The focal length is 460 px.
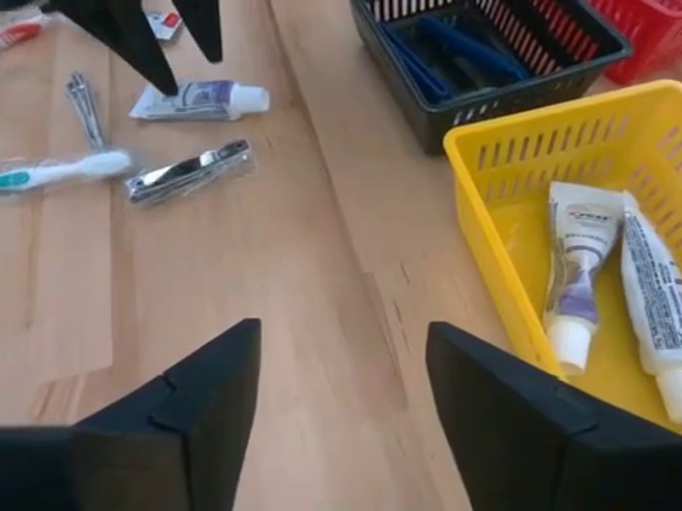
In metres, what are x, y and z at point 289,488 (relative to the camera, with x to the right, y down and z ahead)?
(-0.023, 0.101, 0.197)

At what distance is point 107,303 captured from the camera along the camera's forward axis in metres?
0.247

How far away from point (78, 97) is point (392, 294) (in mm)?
269

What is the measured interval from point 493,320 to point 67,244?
0.246 m

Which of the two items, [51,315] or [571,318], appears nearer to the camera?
[571,318]

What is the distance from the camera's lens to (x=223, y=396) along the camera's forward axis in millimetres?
74

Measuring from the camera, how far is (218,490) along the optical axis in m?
0.073

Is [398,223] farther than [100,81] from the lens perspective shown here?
No

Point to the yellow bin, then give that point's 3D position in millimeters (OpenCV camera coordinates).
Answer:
(527, 156), at (91, -49, 233)

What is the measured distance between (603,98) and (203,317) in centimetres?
22.0

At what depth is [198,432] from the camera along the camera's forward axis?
0.062 m

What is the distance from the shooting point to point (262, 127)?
0.999ft

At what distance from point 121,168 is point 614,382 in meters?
0.291

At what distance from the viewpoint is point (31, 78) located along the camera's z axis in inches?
13.84

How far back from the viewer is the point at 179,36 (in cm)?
36.2

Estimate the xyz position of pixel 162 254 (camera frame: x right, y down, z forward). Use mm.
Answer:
(-103, 0, 260)

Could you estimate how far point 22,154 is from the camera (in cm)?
31.0

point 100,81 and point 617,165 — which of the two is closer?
point 617,165
